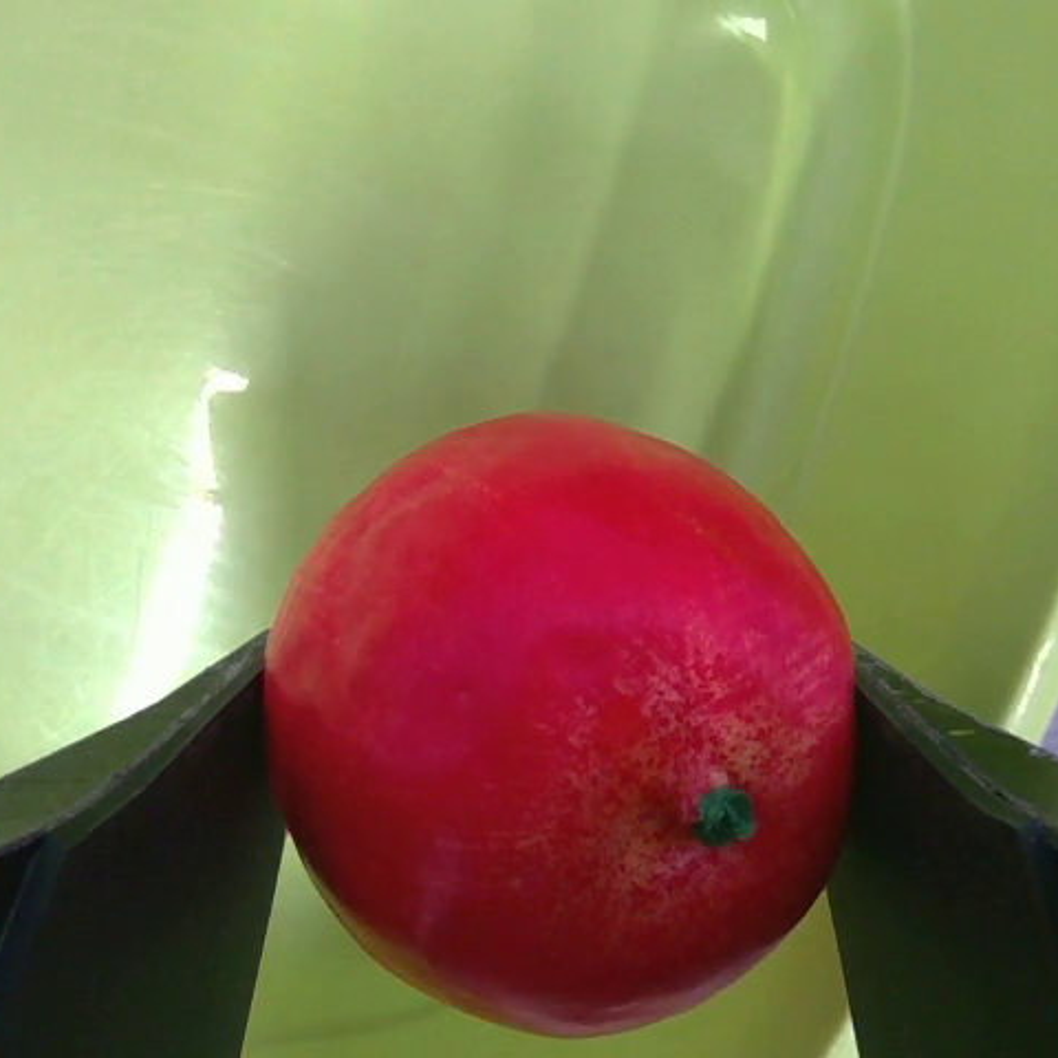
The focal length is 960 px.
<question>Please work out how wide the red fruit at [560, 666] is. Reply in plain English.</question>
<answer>Somewhere near 0.067 m.</answer>
